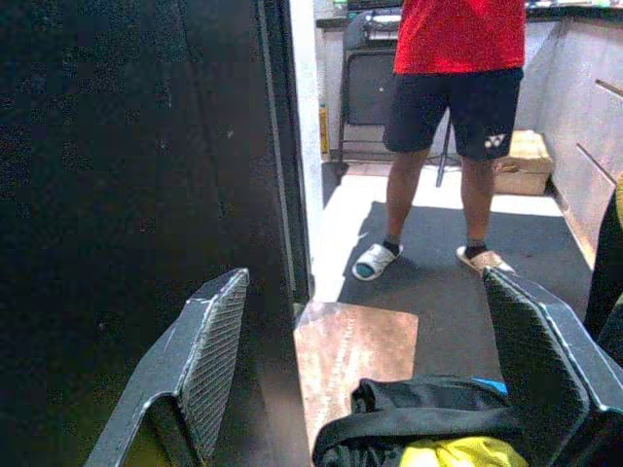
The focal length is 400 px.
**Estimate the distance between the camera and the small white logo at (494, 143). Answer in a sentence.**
It's about 117.9 cm away.

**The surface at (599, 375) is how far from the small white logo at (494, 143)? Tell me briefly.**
124.8 cm or so.

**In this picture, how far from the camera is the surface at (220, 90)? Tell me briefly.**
Somewhere near 25.6 cm.

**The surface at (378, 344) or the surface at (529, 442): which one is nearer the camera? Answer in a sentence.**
The nearer one is the surface at (529, 442).

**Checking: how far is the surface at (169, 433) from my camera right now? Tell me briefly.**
7.1 cm.

